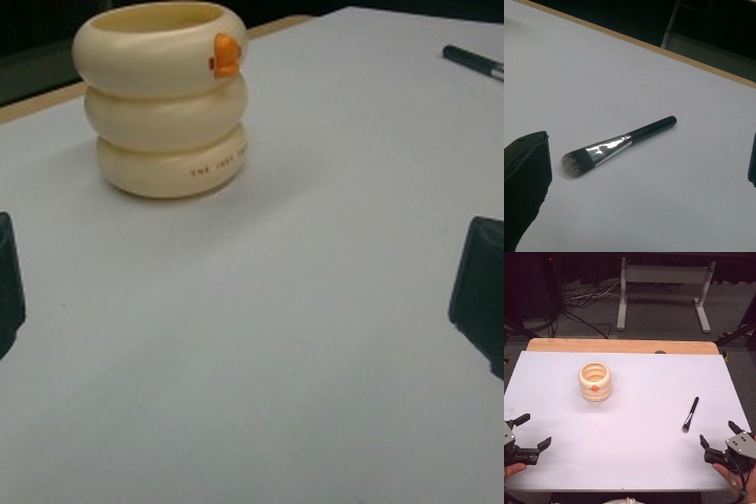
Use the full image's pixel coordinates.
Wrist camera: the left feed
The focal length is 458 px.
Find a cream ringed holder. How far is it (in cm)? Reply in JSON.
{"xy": [166, 106], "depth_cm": 25.1}
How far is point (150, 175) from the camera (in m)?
0.273
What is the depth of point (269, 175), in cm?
31.0
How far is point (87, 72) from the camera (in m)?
0.251
